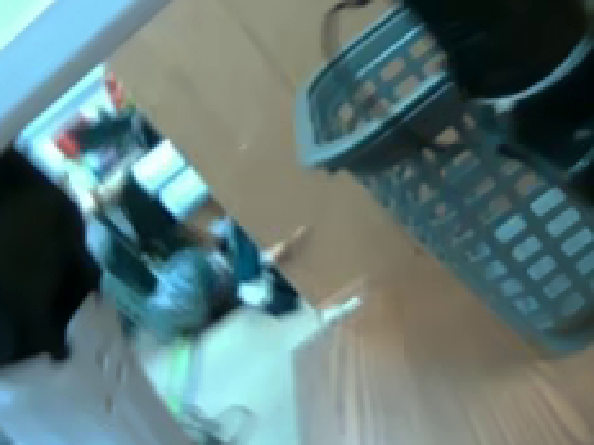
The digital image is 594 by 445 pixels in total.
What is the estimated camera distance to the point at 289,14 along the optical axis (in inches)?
36.44

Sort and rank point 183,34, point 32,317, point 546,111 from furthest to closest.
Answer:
1. point 183,34
2. point 32,317
3. point 546,111

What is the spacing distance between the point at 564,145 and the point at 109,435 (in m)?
0.255

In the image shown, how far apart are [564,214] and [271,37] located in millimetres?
443

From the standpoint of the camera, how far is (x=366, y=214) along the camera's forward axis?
3.360ft

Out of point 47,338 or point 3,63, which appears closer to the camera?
point 3,63

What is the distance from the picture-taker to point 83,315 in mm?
414

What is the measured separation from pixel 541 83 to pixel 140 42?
2.261 ft

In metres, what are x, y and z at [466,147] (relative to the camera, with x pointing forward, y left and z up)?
(0.583, -0.121, 0.053)

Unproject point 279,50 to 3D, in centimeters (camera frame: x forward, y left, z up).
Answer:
(94.1, 1.7, 19.2)

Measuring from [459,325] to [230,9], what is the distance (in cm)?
41.8

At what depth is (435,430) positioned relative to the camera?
0.739m

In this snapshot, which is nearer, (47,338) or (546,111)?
(546,111)

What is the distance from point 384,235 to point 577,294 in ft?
1.338

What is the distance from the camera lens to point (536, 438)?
0.643 metres

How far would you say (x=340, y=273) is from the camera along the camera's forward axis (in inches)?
41.30

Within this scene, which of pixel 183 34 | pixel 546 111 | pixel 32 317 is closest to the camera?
pixel 546 111

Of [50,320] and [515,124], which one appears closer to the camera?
[515,124]

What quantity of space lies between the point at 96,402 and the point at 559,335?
16.10 inches

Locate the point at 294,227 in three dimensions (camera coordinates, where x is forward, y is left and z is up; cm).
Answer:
(102.3, -0.1, -0.6)

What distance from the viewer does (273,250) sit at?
1.030 m

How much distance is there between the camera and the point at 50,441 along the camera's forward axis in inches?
16.26

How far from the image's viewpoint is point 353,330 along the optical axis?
99.6 centimetres
